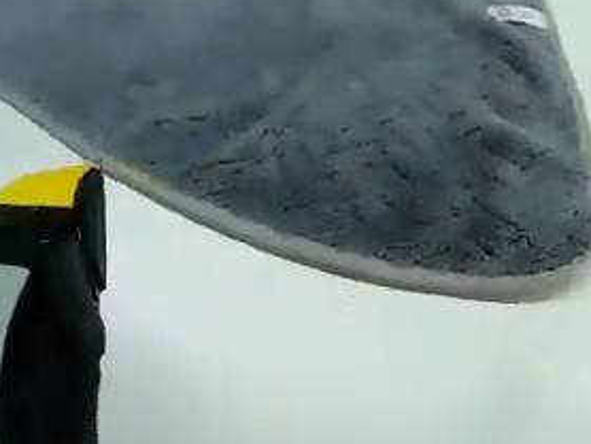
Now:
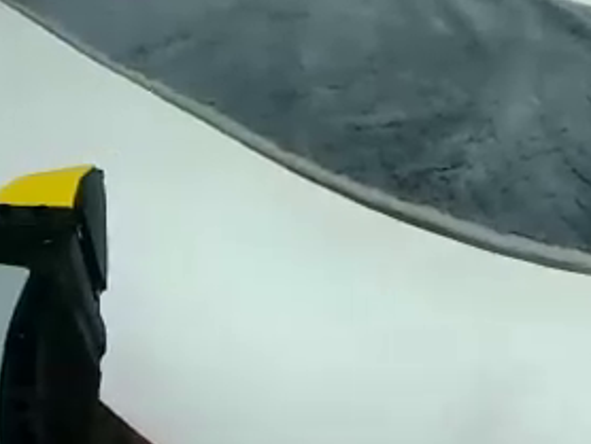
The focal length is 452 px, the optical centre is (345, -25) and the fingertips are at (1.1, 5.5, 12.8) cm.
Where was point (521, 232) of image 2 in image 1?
[308, 235]
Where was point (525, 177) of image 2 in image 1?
[327, 174]
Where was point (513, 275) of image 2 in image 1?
[294, 283]
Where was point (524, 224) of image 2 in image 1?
[313, 226]
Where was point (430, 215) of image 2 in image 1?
[211, 213]
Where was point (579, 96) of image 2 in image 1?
[418, 79]
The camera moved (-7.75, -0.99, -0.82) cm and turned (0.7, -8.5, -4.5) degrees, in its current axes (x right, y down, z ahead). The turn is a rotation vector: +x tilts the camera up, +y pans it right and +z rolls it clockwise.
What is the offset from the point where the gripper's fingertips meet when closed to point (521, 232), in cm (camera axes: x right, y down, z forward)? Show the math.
In image 1: (308, 235)
Lens distortion: too large to triangulate
Estimated depth ≈ 16.4 cm
Right of the camera ≈ 7.7 cm
Down from the camera ≈ 11.3 cm
From the fingertips = (right, down, depth) - fingertips = (7.7, 11.3, 16.4) - (1.1, 5.5, 12.8) = (6.6, 5.8, 3.6) cm
Between the fingers? no
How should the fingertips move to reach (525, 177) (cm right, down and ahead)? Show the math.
In image 1: (327, 174)
Lens distortion: too large to triangulate
Estimated depth ≈ 19.7 cm
Right of the camera ≈ 9.0 cm
Down from the camera ≈ 10.1 cm
From the fingertips = (right, down, depth) - fingertips = (9.0, 10.1, 19.7) - (1.1, 5.5, 12.8) = (7.9, 4.6, 6.9) cm
Between the fingers? no
